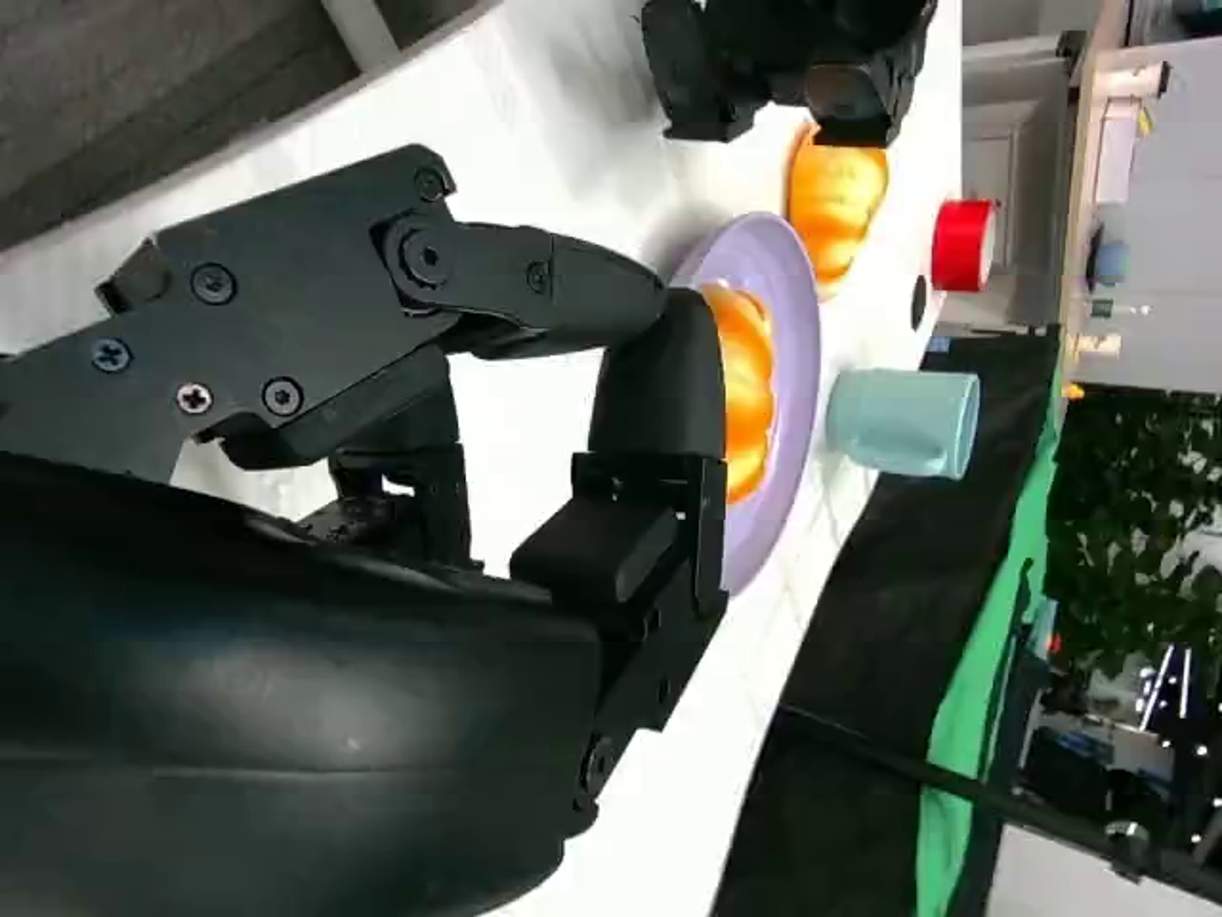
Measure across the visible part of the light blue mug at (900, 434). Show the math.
Physical size ~ 7.8 cm
Edge pixels: (897, 474), (905, 371)
Apparent size = sqrt((905 - 897)**2 + (474 - 371)**2) = 103 px
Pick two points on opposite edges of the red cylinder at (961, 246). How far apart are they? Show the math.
Physical size ~ 9.6 cm
Edge pixels: (957, 293), (967, 198)
Apparent size = sqrt((967 - 957)**2 + (293 - 198)**2) = 96 px
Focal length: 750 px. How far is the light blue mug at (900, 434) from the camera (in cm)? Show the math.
Depth = focal length * physical size / apparent size = 750 * 7.8 / 103 = 56.8 cm
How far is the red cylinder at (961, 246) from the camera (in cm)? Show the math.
Depth = focal length * physical size / apparent size = 750 * 9.6 / 96 = 75.0 cm
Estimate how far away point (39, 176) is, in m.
0.760
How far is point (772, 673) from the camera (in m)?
0.569
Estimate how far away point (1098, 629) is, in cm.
419.5
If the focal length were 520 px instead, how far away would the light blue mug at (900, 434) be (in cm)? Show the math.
Depth = focal length * physical size / apparent size = 520 * 7.8 / 103 = 39.4 cm
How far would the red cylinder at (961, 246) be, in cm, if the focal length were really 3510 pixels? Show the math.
Depth = focal length * physical size / apparent size = 3510 * 9.6 / 96 = 351.0 cm
